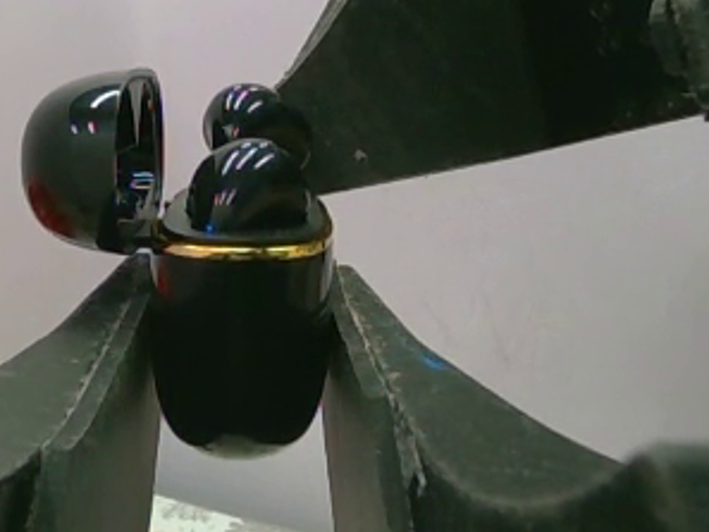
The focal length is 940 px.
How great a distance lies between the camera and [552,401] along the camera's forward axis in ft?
2.654

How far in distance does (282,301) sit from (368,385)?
0.017 meters

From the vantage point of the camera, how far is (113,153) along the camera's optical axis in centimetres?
10.4

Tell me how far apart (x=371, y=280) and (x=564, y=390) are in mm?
181

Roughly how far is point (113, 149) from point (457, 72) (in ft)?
0.337

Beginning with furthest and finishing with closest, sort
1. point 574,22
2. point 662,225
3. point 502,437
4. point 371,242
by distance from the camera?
point 371,242 > point 662,225 > point 574,22 > point 502,437

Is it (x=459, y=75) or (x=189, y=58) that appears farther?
(x=189, y=58)

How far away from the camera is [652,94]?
0.191 metres

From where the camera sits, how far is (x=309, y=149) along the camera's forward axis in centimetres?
15.2

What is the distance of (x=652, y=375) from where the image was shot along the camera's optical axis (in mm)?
782

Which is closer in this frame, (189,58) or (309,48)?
(309,48)

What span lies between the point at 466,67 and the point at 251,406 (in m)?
0.103

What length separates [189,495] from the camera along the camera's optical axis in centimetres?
92.3

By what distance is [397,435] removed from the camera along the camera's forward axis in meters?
0.083

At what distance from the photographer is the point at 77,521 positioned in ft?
0.231

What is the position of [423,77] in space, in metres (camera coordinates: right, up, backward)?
(0.014, 0.037, -0.185)

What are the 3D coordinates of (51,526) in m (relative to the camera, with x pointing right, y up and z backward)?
(-0.020, -0.017, -0.062)

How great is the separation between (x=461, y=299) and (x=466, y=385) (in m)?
0.715

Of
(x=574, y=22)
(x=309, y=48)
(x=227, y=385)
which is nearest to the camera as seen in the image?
(x=227, y=385)

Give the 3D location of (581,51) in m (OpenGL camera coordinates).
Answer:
(0.048, 0.045, -0.200)

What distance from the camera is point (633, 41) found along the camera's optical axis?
19.1 cm

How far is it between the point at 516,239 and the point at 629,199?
92 mm

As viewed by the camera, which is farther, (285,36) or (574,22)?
(285,36)
